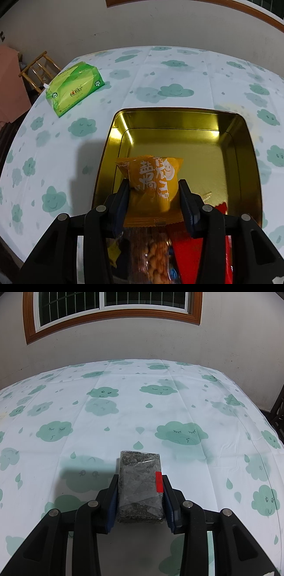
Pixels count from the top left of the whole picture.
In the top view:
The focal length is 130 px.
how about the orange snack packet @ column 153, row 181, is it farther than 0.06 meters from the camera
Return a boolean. True
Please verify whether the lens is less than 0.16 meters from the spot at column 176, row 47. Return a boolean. False
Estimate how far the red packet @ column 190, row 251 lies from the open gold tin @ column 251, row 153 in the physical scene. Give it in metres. 0.128 meters
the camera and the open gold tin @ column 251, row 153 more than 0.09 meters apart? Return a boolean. True
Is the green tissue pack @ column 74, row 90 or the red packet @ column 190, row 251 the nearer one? The red packet
